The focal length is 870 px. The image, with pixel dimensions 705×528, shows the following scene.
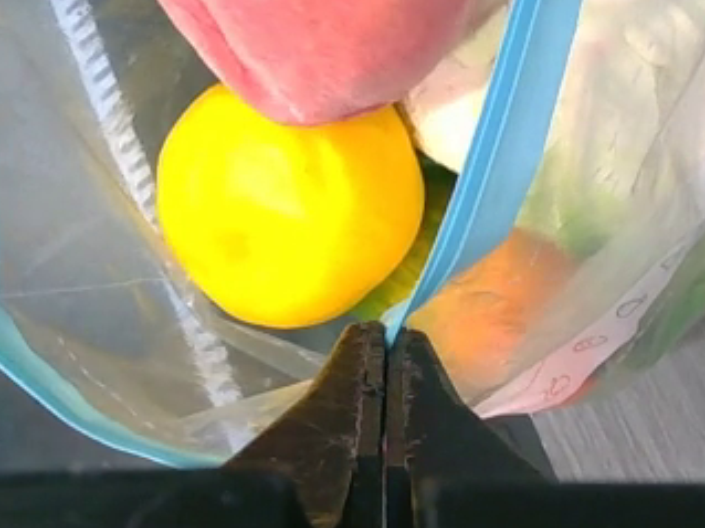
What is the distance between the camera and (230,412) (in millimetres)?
196

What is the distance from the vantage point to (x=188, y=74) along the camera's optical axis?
0.22 metres

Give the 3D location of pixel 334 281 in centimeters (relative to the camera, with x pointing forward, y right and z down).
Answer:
(21.3, -0.4, 0.4)

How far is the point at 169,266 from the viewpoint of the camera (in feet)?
0.76

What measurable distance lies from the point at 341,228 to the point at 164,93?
0.06m

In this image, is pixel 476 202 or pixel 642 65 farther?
pixel 642 65

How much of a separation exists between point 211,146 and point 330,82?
5.5 cm

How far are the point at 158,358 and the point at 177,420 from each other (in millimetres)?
25

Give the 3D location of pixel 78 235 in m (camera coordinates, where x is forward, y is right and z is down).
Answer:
(0.219, -0.068, -0.007)

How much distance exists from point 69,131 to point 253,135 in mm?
47

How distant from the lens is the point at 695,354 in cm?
34.3

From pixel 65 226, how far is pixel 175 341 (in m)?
0.04

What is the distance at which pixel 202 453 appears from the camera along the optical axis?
0.17 meters

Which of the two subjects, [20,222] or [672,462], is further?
[672,462]

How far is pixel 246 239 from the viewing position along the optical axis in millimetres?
214

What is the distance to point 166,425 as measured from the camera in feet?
0.63

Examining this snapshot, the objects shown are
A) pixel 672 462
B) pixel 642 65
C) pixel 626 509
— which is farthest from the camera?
pixel 672 462

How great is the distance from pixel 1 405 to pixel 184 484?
583mm

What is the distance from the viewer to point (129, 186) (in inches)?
8.94

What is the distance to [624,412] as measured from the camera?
1.186 ft

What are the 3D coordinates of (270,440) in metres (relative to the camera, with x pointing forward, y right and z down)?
(0.094, -0.009, 0.019)

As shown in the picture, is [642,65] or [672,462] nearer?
[642,65]

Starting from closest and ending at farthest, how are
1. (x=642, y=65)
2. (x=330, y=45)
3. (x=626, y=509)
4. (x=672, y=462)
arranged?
1. (x=626, y=509)
2. (x=330, y=45)
3. (x=642, y=65)
4. (x=672, y=462)
